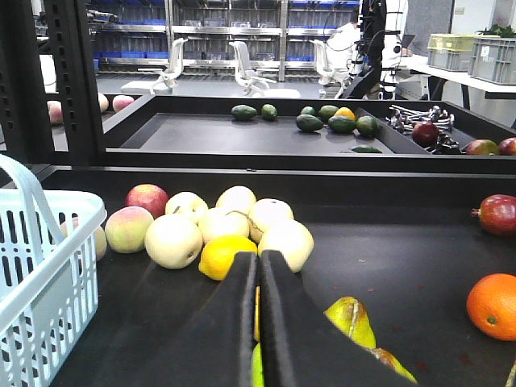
alignment offset from the gripper axis to the yellow-green pear at pixel column 347, row 314	Right 9.5 centimetres, down 20.3 centimetres
